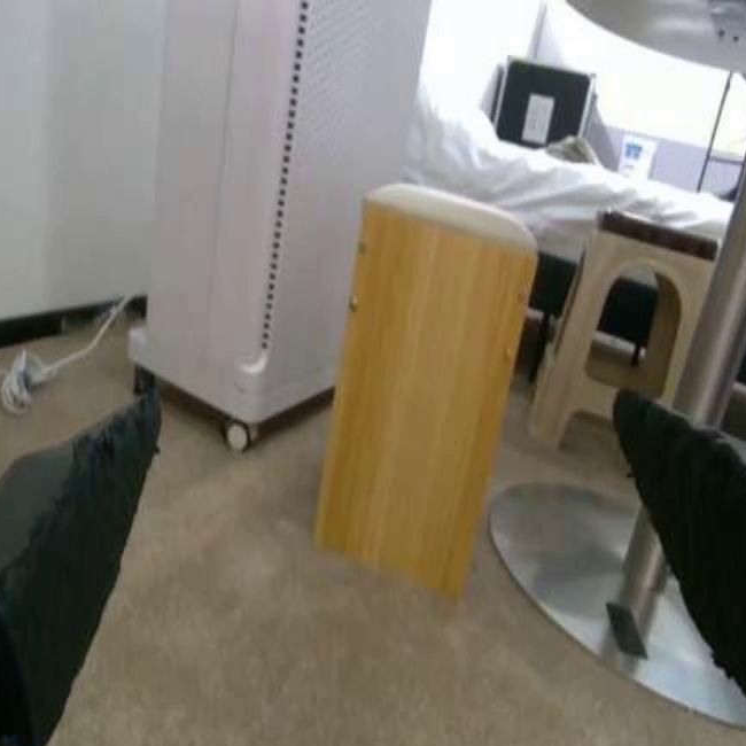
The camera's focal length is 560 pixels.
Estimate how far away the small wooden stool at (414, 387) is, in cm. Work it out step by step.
True size ≈ 23.9 cm
Opposite edges: (338, 372), (507, 406)
Size in pixels = sqrt((507 - 338)^2 + (406 - 372)^2) = 172 px
Depth = focal length * true size / size in pixels = 560 * 23.9 / 172 = 77.8 cm
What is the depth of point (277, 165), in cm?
92.1
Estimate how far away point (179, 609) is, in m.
0.690
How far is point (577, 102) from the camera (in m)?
4.443
